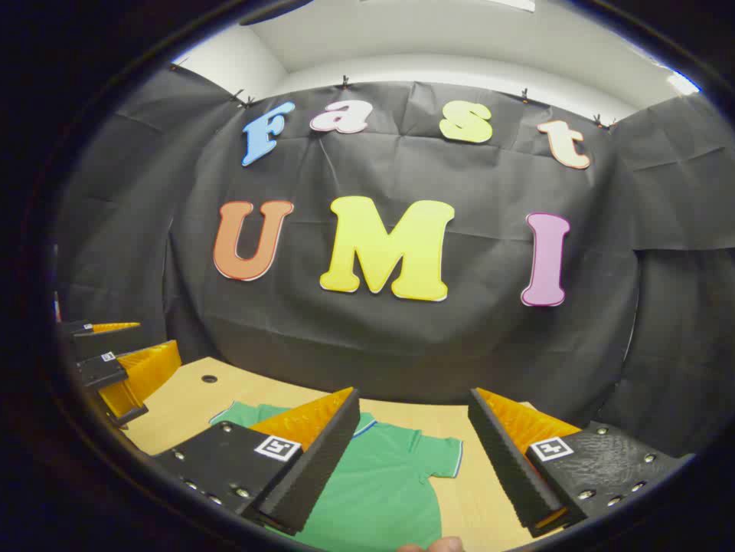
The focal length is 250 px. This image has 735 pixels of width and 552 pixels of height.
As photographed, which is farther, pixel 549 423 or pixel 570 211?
pixel 570 211

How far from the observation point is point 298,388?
0.678 meters

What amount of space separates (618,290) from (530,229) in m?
0.432

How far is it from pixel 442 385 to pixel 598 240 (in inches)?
29.76

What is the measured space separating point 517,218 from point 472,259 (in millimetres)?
215

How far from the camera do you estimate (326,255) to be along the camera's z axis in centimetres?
70.6

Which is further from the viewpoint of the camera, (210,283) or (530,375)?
(210,283)

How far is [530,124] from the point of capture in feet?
2.118

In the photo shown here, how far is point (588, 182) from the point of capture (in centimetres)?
56.3

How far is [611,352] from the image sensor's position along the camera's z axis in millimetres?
480

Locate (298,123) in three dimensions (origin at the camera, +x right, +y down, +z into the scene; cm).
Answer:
(-30.5, -66.1, 75.3)

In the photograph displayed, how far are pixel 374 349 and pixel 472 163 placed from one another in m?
0.721

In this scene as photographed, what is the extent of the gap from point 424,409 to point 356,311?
37.7 centimetres

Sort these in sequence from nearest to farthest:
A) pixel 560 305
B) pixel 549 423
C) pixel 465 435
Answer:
pixel 549 423 → pixel 465 435 → pixel 560 305

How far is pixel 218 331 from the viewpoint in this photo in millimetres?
756

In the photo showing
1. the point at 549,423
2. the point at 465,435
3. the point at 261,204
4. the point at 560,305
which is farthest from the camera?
the point at 261,204

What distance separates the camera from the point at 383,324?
0.651 m

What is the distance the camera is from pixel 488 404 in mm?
106

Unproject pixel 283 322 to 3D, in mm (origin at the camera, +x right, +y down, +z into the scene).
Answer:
(-263, 157, 715)

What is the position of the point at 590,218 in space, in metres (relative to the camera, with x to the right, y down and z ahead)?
(0.739, -0.236, 0.550)

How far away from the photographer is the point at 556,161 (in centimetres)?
60.7

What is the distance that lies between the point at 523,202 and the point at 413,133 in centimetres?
46.0

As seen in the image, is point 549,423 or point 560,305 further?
point 560,305
